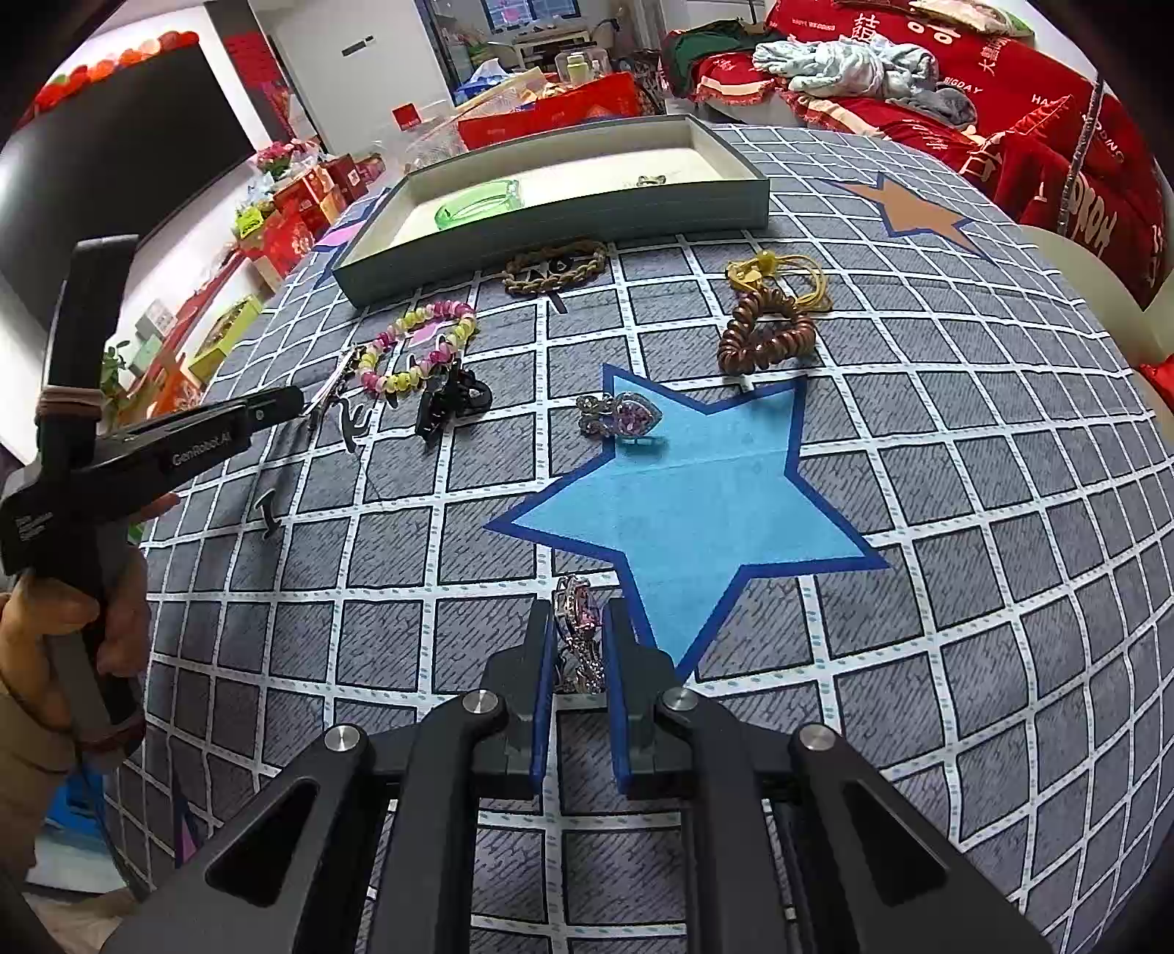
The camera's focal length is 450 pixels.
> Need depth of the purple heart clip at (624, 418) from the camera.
16.5 centimetres
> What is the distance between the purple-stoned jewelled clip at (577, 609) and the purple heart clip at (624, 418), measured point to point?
7.3 centimetres
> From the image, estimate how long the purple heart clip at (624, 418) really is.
3.2 centimetres
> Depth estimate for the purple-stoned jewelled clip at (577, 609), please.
13.4 centimetres
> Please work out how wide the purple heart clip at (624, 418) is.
1.7 centimetres
